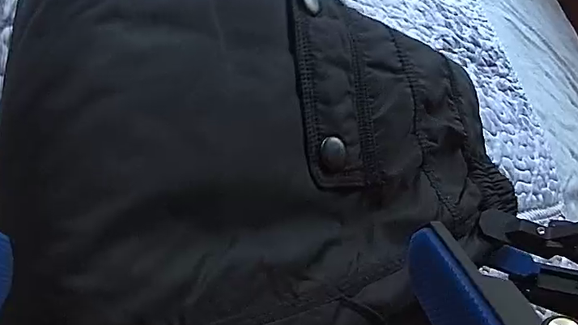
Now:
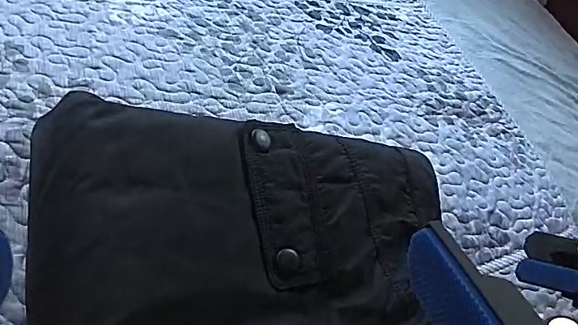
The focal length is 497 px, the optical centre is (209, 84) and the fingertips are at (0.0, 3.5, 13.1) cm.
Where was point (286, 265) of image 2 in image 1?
[331, 157]
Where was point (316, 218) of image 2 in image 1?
[363, 107]
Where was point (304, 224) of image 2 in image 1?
[351, 111]
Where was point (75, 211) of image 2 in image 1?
[74, 46]
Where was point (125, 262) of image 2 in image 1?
[136, 126]
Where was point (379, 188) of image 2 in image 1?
[426, 86]
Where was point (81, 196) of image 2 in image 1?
[84, 27]
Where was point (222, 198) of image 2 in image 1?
[263, 59]
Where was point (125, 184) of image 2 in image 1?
[146, 20]
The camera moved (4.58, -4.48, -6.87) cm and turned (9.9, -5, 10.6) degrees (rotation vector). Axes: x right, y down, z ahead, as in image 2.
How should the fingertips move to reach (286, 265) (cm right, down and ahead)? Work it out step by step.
Same point in image 1: (331, 157)
Lens distortion: small
Without the rotation = (331, 157) rotated by (-9.9, 5, -10.6) degrees = (404, 221)
Disparity in x = 404 - 286 = 118 px
Pixels from centre = 404 - 209 = 195 px
Depth = (focal length × move right - pixels from centre × move ahead) / disparity = (497 × 4.58 - 195 × (-6.87)) / 118 = (2276.26 - (-1339.65)) / 118 = 3615.91 / 118 = 30.6 cm
Right of the camera ≈ 5.0 cm
Down from the camera ≈ 11.8 cm
From the fingertips = (right, down, depth) - fingertips = (5.0, 11.8, 30.6) - (0.0, 3.5, 13.1) = (5.0, 8.3, 17.5) cm
Is that point where the fingertips would close? no
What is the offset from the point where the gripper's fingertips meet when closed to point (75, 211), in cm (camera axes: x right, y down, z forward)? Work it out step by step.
Same point in image 1: (74, 46)
Lens distortion: too large to triangulate
Estimated depth ≈ 27.9 cm
Right of the camera ≈ -7.9 cm
Down from the camera ≈ 7.5 cm
From the fingertips = (right, down, depth) - fingertips = (-7.9, 7.5, 27.9) - (0.0, 3.5, 13.1) = (-7.9, 4.0, 14.8) cm
Is that point where the fingertips would close? no
